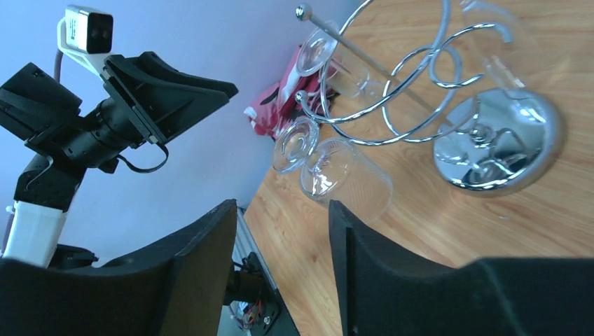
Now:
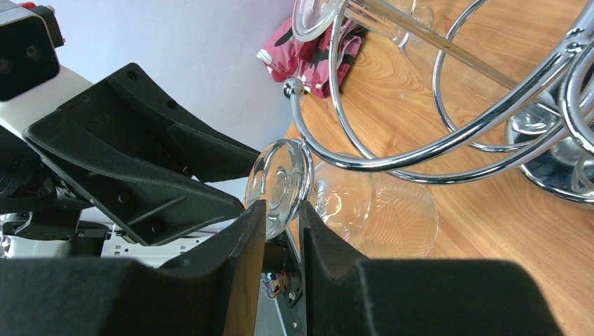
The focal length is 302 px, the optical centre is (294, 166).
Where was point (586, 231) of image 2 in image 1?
[485, 210]
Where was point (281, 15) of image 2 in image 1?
[267, 83]
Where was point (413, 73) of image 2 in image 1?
[370, 123]
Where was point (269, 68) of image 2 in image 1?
[253, 123]
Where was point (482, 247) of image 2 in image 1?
[425, 237]
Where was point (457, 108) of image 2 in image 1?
[401, 144]
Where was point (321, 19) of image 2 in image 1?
[315, 65]
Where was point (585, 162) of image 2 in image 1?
[478, 166]
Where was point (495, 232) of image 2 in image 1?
[432, 224]
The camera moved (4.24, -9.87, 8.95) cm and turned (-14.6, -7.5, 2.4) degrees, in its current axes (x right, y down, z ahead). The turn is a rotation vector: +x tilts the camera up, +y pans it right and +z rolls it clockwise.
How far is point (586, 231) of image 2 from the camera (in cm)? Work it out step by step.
Match in image 1: (485, 210)
Lens distortion: small
Corrected for the turn = (485, 210) rotated by (14.6, 7.5, -2.4) degrees = (546, 123)
Shift in y = 123 - 231 = -108 px
Pixels from centre = 123 - 166 = -43 px
Depth = (focal length * move down - pixels from centre * move ahead) / shift = (302 * (-9.87) - (-43) * 8.95) / (-108) = (-2980.74 - (-384.85)) / (-108) = -2595.89 / (-108) = 24.0 cm
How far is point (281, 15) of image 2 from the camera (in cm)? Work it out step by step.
Match in image 1: (267, 83)
Lens distortion: small
Corrected for the turn = (267, 83) rotated by (14.6, 7.5, -2.4) degrees = (300, -7)
Shift in y = -7 - 15 = -22 px
Pixels from centre = -7 - 166 = -173 px
Depth = (focal length * move down - pixels from centre * move ahead) / shift = (302 * (-9.87) - (-173) * 8.95) / (-22) = (-2980.74 - (-1548.35)) / (-22) = -1432.39 / (-22) = 65.1 cm
